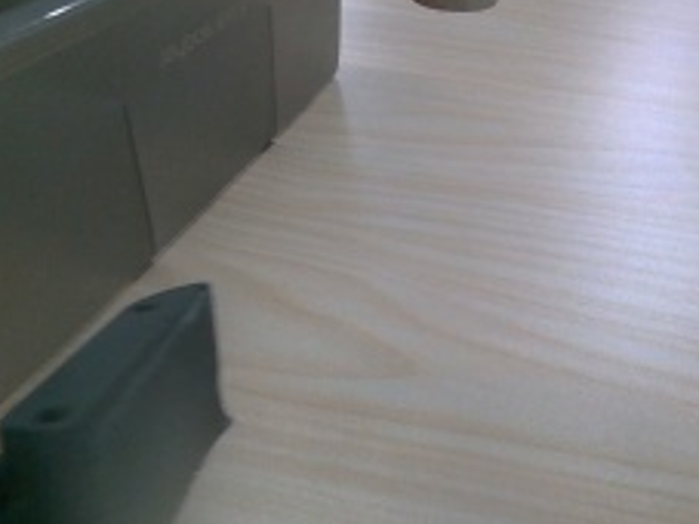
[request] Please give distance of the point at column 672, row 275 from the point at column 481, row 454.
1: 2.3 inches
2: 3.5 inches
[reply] 2
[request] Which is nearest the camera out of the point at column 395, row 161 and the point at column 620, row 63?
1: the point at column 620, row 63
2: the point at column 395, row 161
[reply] 2
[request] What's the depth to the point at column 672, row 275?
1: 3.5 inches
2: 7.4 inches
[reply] 2
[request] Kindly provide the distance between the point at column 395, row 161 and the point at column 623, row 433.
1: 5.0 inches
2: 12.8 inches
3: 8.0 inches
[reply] 1
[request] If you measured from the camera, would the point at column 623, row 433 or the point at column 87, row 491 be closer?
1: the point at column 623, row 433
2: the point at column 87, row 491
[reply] 2
